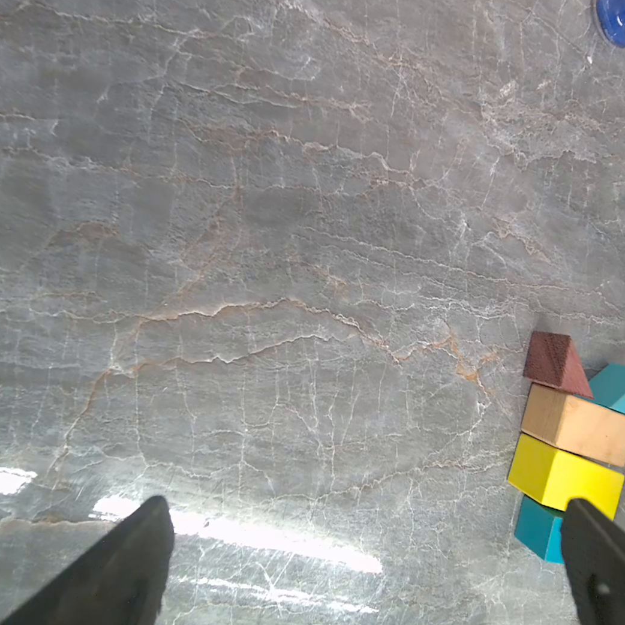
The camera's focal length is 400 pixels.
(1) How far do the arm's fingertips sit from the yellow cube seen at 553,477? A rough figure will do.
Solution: approx 17 cm
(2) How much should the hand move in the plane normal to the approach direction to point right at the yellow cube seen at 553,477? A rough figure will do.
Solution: 11 cm right; 10 cm down
